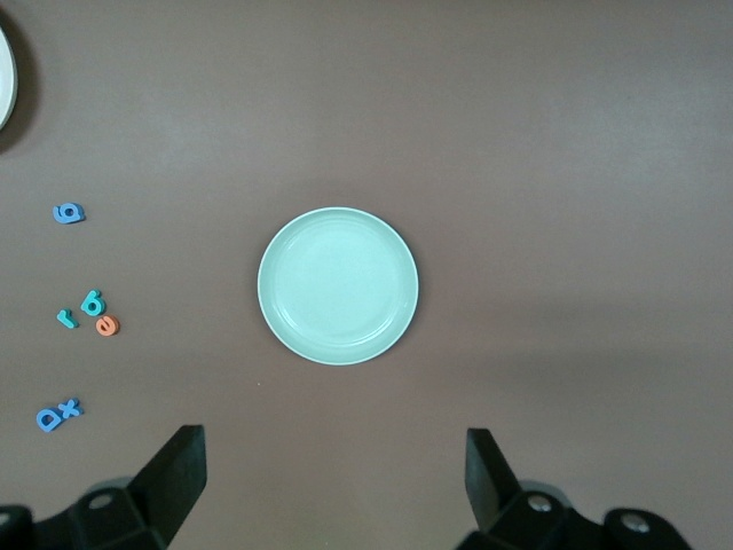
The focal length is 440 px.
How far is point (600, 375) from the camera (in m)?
0.586
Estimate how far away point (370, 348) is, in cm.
57.0
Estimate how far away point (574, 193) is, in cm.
54.7
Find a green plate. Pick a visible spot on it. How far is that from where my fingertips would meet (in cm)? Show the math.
Where the fingertips would meet: at (340, 438), depth ~ 16.4 cm
Green plate: at (337, 280), depth ~ 56.7 cm
Ahead = object depth - fingertip depth = 56.7 - 16.4 = 40.3 cm
Right of the fingertips ~ -3.0 cm
Down from the fingertips ~ -5.5 cm
Total distance = sqrt(ahead**2 + right**2 + down**2) = sqrt(40.3**2 + (-3.0)**2 + (-5.5)**2) = 40.8 cm
